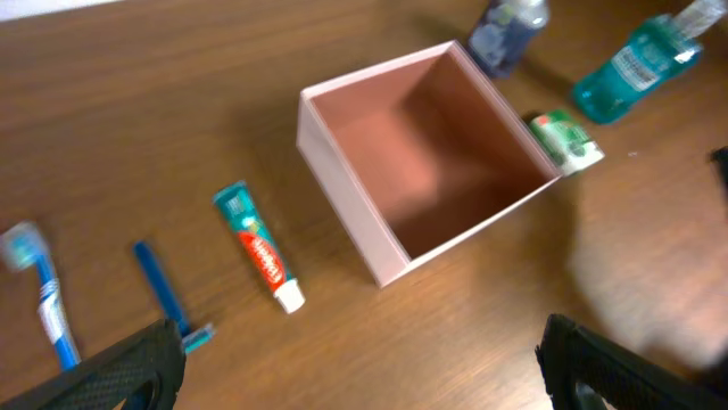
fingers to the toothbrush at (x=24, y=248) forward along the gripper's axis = 204 mm.
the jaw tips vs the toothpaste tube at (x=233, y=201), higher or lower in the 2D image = Lower.
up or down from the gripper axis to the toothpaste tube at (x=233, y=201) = Down.
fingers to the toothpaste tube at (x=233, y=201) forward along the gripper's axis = 268 mm.
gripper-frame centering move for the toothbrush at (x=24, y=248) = 304 mm to the left, 106 mm down.
